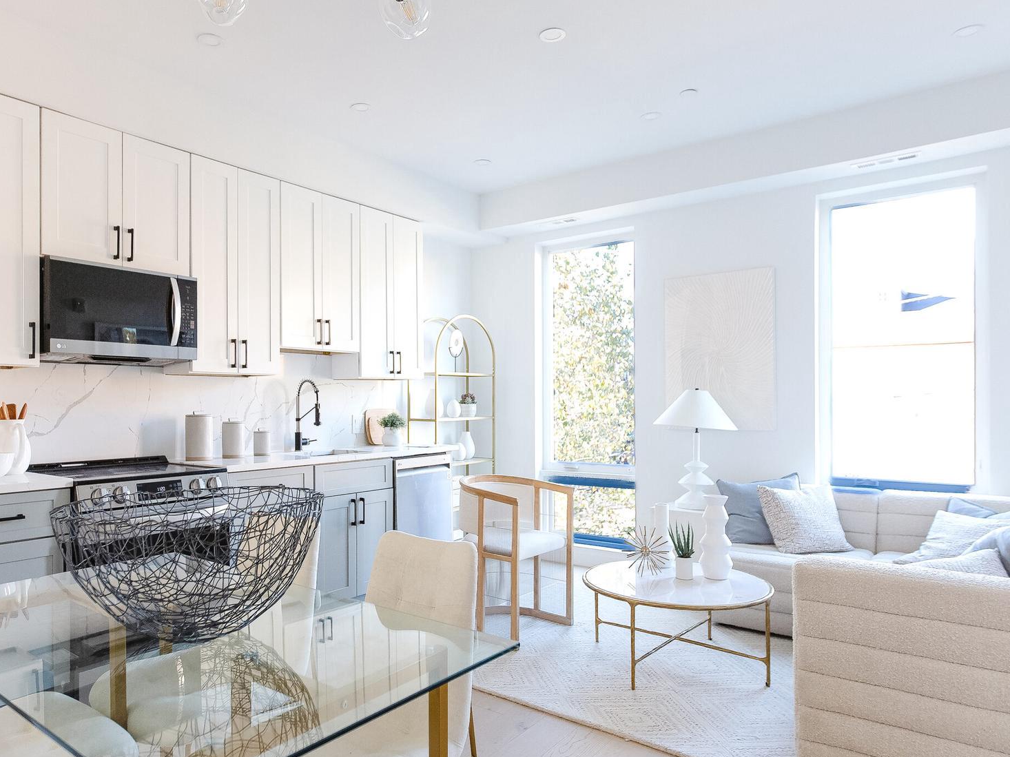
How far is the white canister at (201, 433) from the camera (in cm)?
374.8
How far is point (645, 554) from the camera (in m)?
3.38
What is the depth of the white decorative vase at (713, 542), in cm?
329.3
